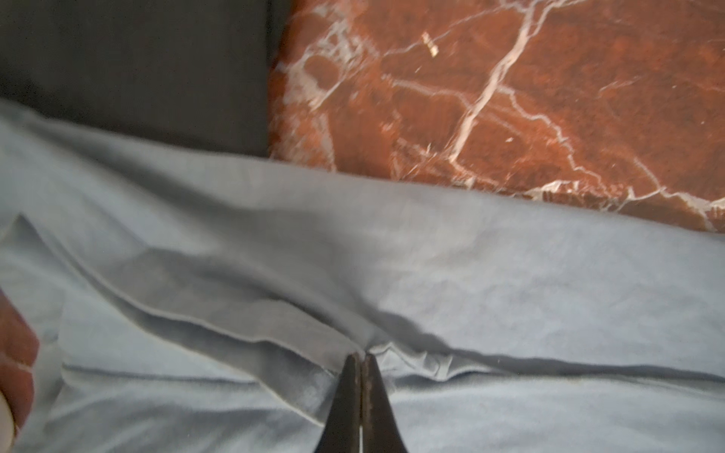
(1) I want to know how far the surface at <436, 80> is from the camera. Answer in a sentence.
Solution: From the lens, the surface at <436, 80> is about 13.8cm away.
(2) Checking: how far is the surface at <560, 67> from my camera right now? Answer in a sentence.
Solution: Along the camera's viewing axis, the surface at <560, 67> is 13.3cm out.
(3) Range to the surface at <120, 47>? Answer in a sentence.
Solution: The range from the camera to the surface at <120, 47> is 11.6cm.
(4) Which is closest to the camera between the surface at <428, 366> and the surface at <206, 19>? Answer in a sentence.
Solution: Between the surface at <428, 366> and the surface at <206, 19>, the one closer to the camera is the surface at <206, 19>.
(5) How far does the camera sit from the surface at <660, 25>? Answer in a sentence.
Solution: The surface at <660, 25> sits 12.7cm from the camera.
